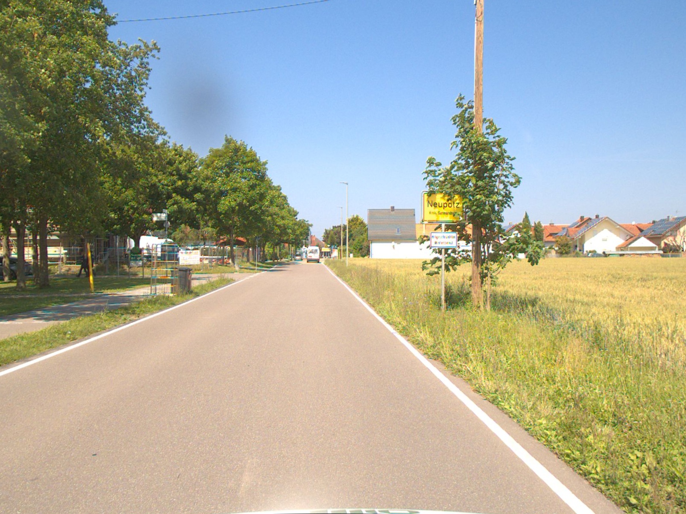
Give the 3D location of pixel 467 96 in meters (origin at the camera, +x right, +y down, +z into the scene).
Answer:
(2.86, -3.54, 16.02)

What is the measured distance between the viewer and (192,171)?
53.3m

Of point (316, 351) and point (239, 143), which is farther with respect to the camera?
point (239, 143)

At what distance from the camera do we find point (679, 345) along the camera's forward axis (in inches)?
328

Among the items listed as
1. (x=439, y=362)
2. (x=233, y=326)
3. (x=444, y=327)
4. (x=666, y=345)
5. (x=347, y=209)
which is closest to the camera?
(x=666, y=345)

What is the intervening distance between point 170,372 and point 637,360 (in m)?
6.06

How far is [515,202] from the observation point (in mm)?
15063

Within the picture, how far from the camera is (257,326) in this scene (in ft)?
48.8

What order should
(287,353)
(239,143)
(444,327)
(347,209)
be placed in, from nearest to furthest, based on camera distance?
(287,353) < (444,327) < (239,143) < (347,209)

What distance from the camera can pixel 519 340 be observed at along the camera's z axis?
1063 centimetres

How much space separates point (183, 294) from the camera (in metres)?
23.8

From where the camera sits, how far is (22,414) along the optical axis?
6.49 metres

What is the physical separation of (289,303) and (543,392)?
577 inches

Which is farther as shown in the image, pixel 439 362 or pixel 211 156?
pixel 211 156

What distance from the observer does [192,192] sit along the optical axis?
5378 cm

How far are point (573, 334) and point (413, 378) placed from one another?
254 centimetres

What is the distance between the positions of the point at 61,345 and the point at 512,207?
9.37 m

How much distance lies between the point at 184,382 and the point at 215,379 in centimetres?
41

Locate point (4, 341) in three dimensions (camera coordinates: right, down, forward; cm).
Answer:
(-559, 133, 1132)

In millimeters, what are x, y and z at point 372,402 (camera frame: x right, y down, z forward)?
(309, 1450, 7242)

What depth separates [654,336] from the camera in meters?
8.95

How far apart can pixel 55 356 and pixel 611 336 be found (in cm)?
815
